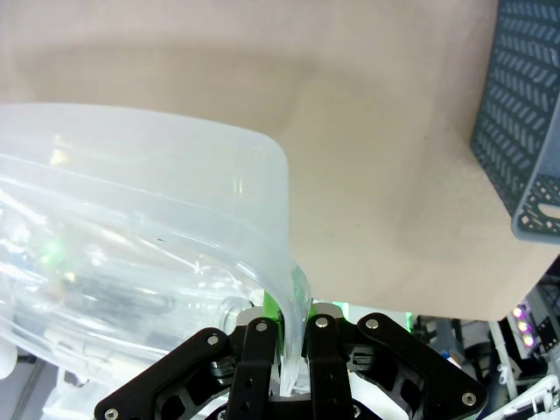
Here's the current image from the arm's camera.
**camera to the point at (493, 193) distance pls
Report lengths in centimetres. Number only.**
31.9

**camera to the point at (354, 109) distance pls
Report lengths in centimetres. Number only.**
28.5

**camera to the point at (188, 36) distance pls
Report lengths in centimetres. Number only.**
25.4

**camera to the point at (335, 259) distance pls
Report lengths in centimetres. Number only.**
40.4

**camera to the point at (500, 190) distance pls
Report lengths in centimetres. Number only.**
22.7

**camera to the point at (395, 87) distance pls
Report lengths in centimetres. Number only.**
26.6

